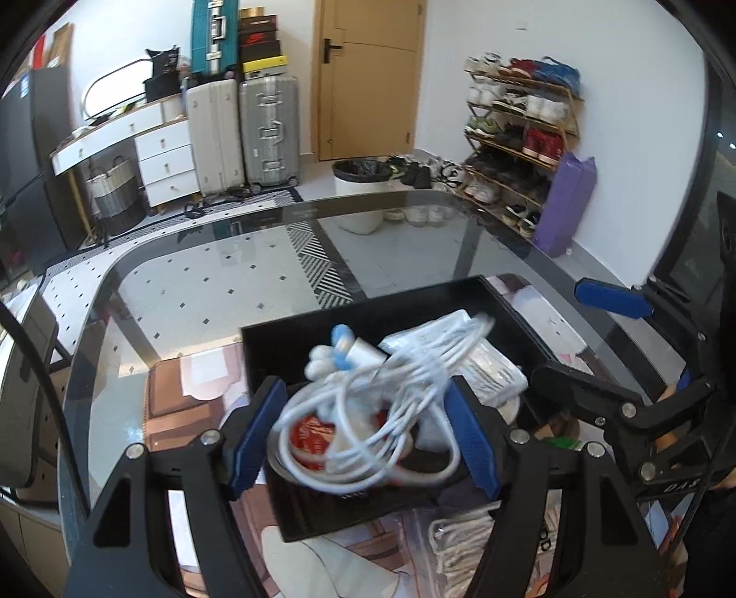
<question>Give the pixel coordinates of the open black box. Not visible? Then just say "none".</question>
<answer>(396,318)</answer>
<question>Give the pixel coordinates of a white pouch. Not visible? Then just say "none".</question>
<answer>(488,368)</answer>
